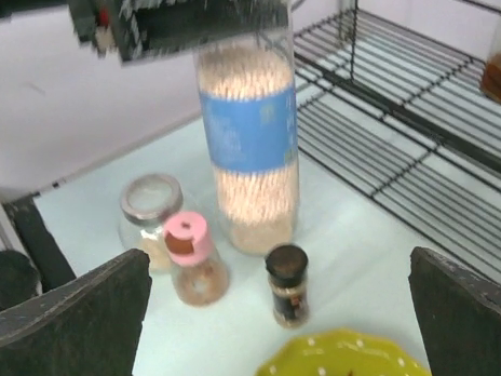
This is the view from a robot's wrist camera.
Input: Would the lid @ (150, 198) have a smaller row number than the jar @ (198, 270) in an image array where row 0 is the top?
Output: Yes.
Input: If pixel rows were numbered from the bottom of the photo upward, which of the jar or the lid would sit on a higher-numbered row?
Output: The lid.
